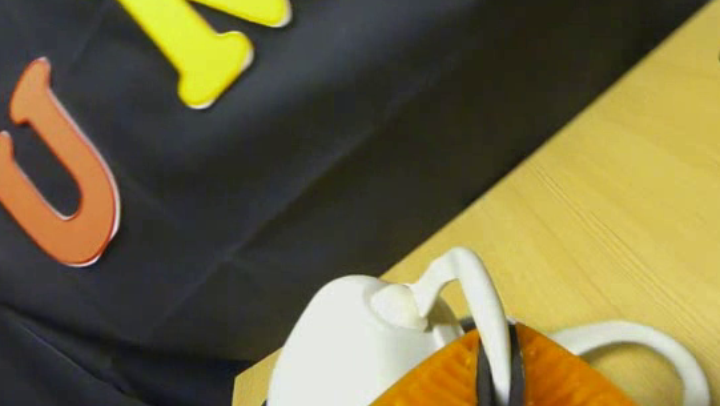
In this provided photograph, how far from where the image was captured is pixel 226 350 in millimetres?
548

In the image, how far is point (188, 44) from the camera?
34.7cm

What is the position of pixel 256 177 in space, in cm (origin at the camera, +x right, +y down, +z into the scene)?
(-10.5, -2.5, 41.3)

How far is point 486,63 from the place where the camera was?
352mm

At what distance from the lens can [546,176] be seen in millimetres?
403

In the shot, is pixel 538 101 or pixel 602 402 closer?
pixel 602 402

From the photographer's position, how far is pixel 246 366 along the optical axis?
0.567 m

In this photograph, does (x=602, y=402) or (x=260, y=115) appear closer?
(x=602, y=402)

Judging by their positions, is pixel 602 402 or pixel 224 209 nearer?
pixel 602 402

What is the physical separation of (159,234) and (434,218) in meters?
0.317

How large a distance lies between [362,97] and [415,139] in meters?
0.067

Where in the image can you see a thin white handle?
(490,305)

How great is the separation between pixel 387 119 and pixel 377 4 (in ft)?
0.387

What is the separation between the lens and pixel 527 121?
384mm

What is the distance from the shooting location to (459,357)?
0.121 metres

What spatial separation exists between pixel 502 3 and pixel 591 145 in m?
0.193

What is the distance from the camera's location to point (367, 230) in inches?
17.42

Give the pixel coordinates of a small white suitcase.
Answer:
(345,352)

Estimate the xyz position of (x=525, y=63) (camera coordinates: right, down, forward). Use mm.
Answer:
(150, -150, 353)
